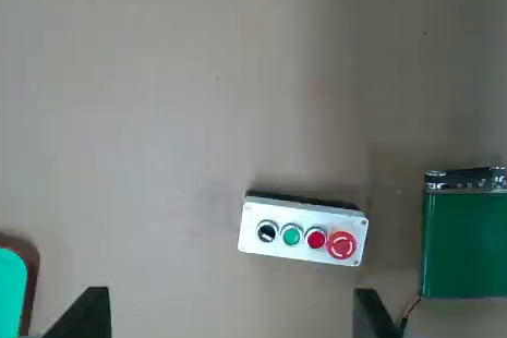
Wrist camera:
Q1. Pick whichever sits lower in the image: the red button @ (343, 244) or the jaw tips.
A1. The jaw tips are lower in the image.

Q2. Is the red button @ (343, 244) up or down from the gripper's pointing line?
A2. In the gripper's frame, pointing straight at the red button @ (343, 244) requires the gripper to move down.

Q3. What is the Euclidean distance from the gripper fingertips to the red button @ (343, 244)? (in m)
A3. The red button @ (343, 244) is 0.420 m away.

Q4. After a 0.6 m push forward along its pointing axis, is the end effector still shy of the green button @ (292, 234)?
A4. Nope

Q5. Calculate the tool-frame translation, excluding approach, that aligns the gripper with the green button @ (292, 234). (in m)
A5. To line the gripper up with the green button @ (292, 234) in its own frame, it should move 0.049 m to the right and 0.102 m down.

